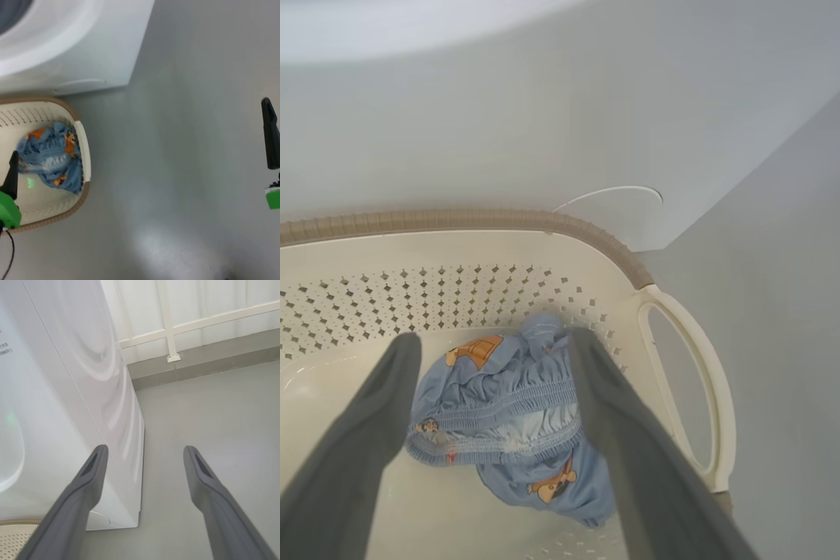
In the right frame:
Q: Measure how much further back the surface at (646, 250) is relative to the washing machine at (319, 117).
A: 9.6 inches.
Q: Measure how much further back the clothes at (515, 420) is relative to the surface at (307, 143).
A: 3.9 inches.
Q: Measure how much further back the surface at (632, 87) is relative to the surface at (311, 124).
A: 1.6 inches.
Q: Report the point-to-point distance between the washing machine at (319, 117) and the basket at (359, 224).
A: It's about 2.9 inches.
Q: Compute the depth of the basket at (359, 224) in camera coordinates.
A: The depth is 8.6 inches.
Q: depth from camera for the surface at (736, 37)
A: Its depth is about 7.6 inches.
Q: Between the surface at (311, 124) and the clothes at (515, 420), how far is it?
A: Best guess: 8.7 inches.
